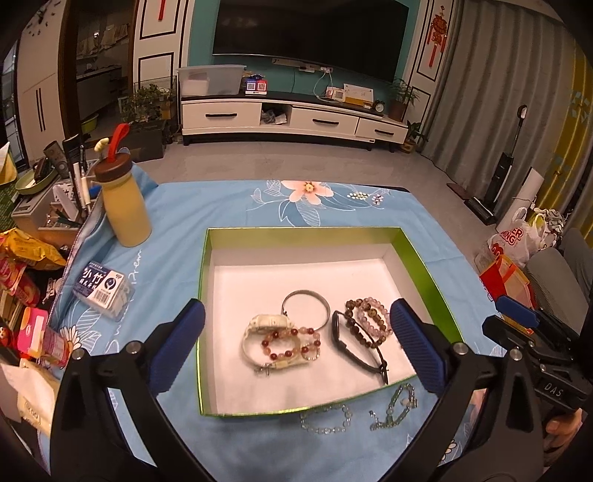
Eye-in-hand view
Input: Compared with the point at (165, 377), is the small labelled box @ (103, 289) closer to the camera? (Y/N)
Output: N
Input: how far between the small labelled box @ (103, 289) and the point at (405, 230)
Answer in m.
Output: 0.537 m
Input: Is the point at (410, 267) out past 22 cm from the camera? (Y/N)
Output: Y
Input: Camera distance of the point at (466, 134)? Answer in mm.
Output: 1702 mm
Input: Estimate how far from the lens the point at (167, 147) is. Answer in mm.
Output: 1503 mm
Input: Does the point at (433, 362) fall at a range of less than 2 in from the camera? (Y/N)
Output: N
